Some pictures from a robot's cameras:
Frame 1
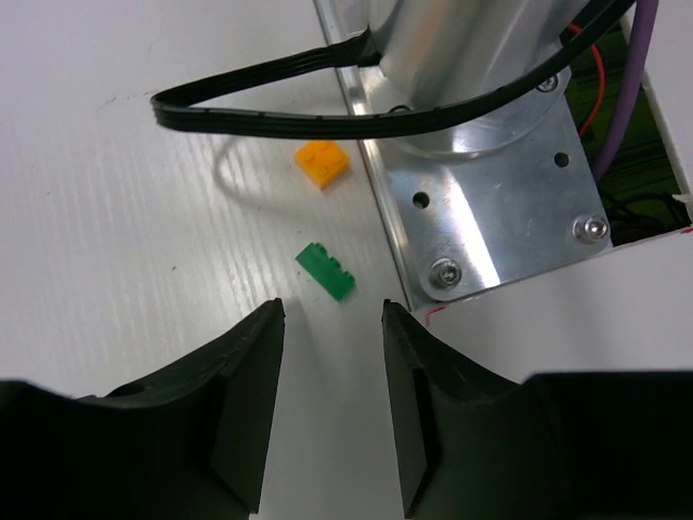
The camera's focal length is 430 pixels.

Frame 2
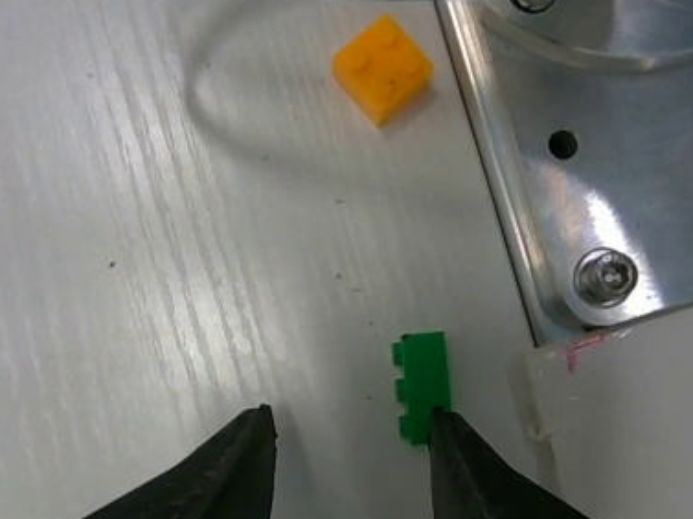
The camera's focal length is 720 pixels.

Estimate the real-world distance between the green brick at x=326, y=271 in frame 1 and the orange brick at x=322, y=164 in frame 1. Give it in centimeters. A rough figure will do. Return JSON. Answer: {"estimate_cm": 4}
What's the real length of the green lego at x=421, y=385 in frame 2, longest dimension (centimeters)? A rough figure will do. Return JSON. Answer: {"estimate_cm": 2}
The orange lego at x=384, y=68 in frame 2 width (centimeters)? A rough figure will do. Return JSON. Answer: {"estimate_cm": 2}
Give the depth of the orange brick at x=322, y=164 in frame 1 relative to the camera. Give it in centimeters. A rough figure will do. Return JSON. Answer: {"estimate_cm": 17}
